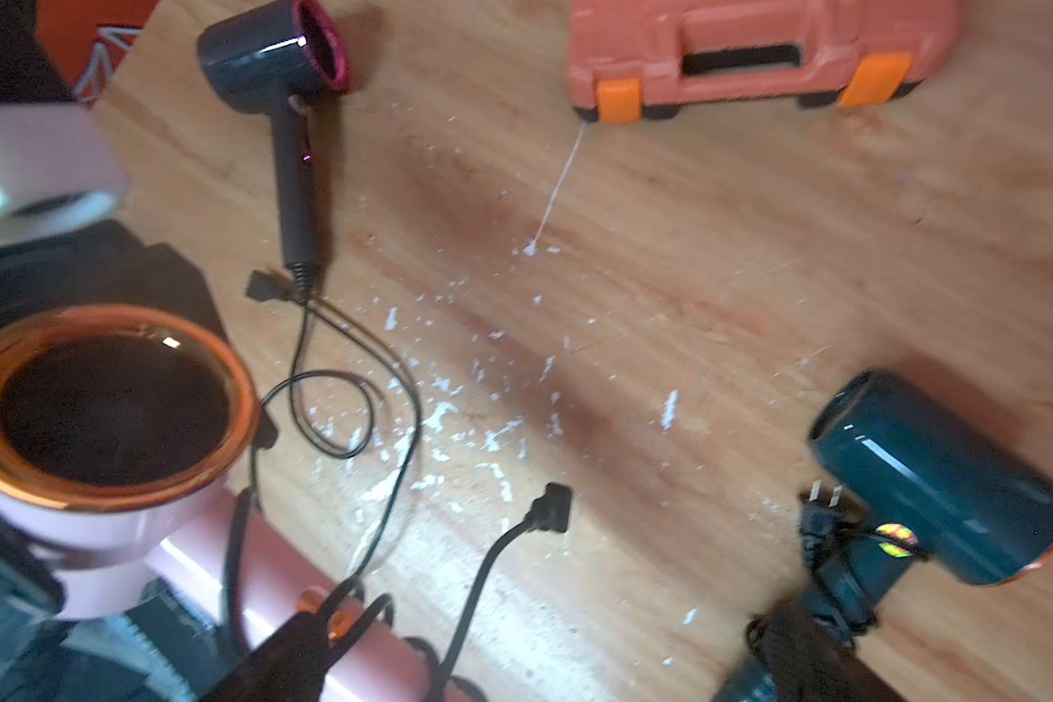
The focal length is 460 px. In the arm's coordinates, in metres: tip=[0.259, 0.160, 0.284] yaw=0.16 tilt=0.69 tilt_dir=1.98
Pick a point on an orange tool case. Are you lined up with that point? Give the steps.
Orange tool case: pixel (675, 34)
Spot straight below the gripper: (620, 516)
Offset right in the picture: about 0.051 m
Offset up in the picture: about 0.331 m
Picture right, in the arm's axes = (cos(yaw), sin(yaw)) = (cos(0.16), sin(0.16)) = (0.987, 0.159)
Picture up, in the arm's axes = (-sin(yaw), cos(yaw)) = (-0.159, 0.987)
Move = offset right * picture right + offset up * picture up = 0.051 * (0.987, 0.159) + 0.331 * (-0.159, 0.987) = (-0.002, 0.335) m
Target = tip + move = (0.259, 0.160) + (-0.002, 0.335) = (0.257, 0.495) m
Distance to move = sqrt((-0.002)^2 + 0.335^2) = 0.335 m
Lined up (within 0.02 m)? 0.335 >= 0.02, so no
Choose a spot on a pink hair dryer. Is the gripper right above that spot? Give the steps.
Pink hair dryer: pixel (102, 408)
Spot straight below the gripper: (620, 516)
Offset right in the picture: about -0.160 m
Offset up in the picture: about 0.048 m
Picture right, in the arm's axes = (cos(yaw), sin(yaw)) = (cos(0.16), sin(0.16)) = (0.987, 0.159)
Picture up, in the arm's axes = (-sin(yaw), cos(yaw)) = (-0.159, 0.987)
Move = offset right * picture right + offset up * picture up = -0.160 * (0.987, 0.159) + 0.048 * (-0.159, 0.987) = (-0.166, 0.022) m
Target = tip + move = (0.259, 0.160) + (-0.166, 0.022) = (0.093, 0.182) m
Distance to move = sqrt((-0.166)^2 + 0.022^2) = 0.167 m
Lined up (within 0.02 m)? 0.167 >= 0.02, so no
